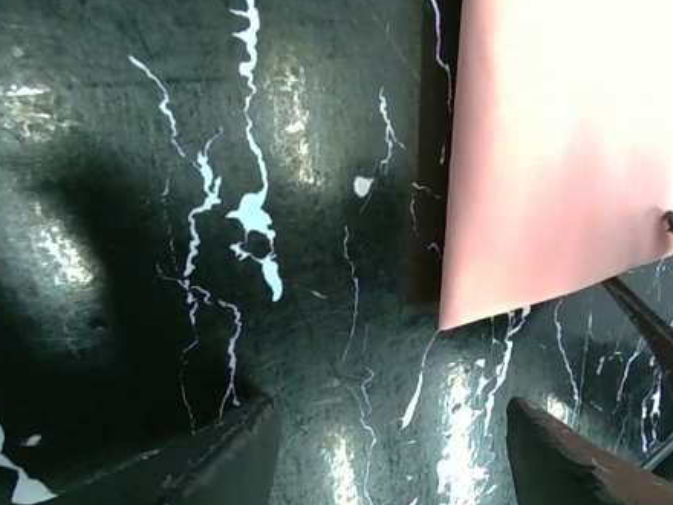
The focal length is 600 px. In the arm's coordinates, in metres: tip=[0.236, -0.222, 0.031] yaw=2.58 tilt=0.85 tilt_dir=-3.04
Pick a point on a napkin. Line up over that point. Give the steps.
Napkin: pixel (611, 112)
Going straight down, the gripper lands at: (336, 377)
Gap right in the picture ≈ 0.098 m
Gap up in the picture ≈ 0.069 m
Picture right, in the arm's axes = (cos(yaw), sin(yaw)) = (cos(2.58), sin(2.58)) = (-0.846, 0.533)
Picture up, in the arm's axes = (-sin(yaw), cos(yaw)) = (-0.533, -0.846)
Move = gap right * picture right + gap up * picture up = 0.098 * (-0.846, 0.533) + 0.069 * (-0.533, -0.846) = (-0.120, -0.006) m
Goal = tip + move = (0.236, -0.222) + (-0.120, -0.006) = (0.116, -0.228) m
Length of the move = sqrt((-0.120)^2 + (-0.006)^2) = 0.120 m
Lined up to begin with (within 0.02 m)? 0.120 >= 0.02, so no
